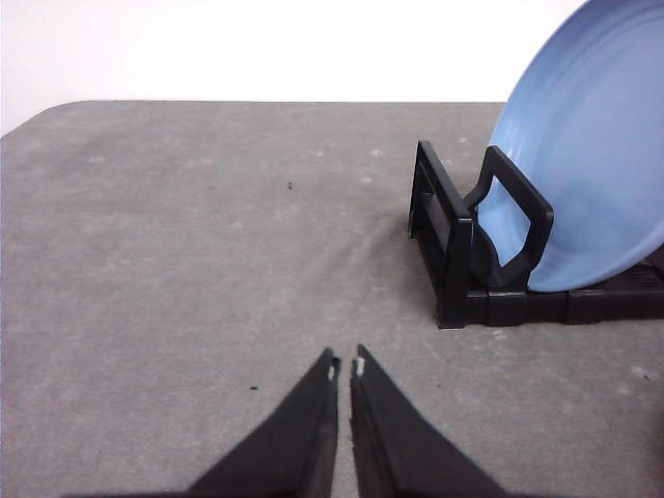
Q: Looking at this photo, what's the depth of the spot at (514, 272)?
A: The depth is 29.2 cm.
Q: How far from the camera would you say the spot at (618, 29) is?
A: About 30.9 cm.
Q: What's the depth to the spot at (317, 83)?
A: Roughly 69.5 cm.
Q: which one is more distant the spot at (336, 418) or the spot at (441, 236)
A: The spot at (441, 236) is deeper.
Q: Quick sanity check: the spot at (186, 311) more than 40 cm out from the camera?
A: No.
